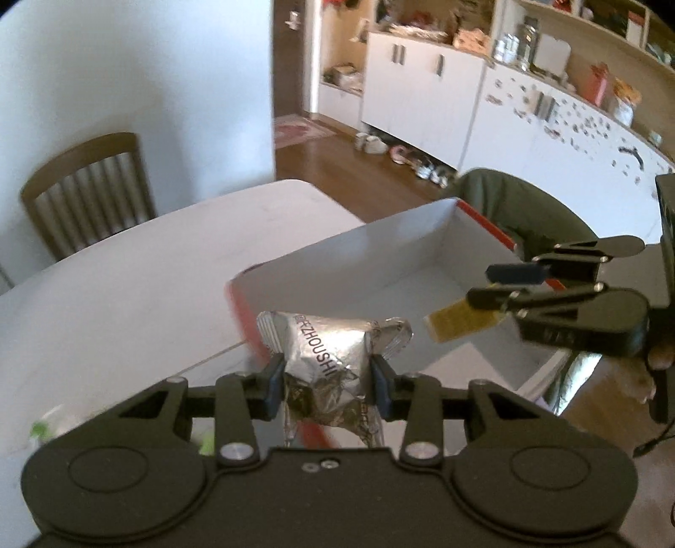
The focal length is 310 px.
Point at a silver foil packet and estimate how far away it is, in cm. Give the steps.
Pixel: (327, 373)
Edge pixels: (329, 426), (335, 319)
Size in pixels = √((335 − 329)² + (426 − 319)²) = 107 px
Actual size ≈ 4.7 cm
Depth = focal length × actual size / size in pixels = 310 × 4.7 / 107 = 13.6 cm
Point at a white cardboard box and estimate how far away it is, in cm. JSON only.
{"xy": [411, 263], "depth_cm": 34.9}
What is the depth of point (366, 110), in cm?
197.1
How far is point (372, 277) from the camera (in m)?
0.322
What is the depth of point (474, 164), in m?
1.527
